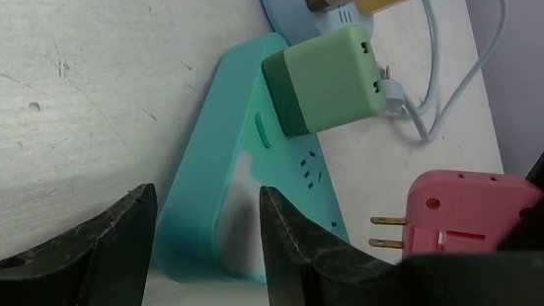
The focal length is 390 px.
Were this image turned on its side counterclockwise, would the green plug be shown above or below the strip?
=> above
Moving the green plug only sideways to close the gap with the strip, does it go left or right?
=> left
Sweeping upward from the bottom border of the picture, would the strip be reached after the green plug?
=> no
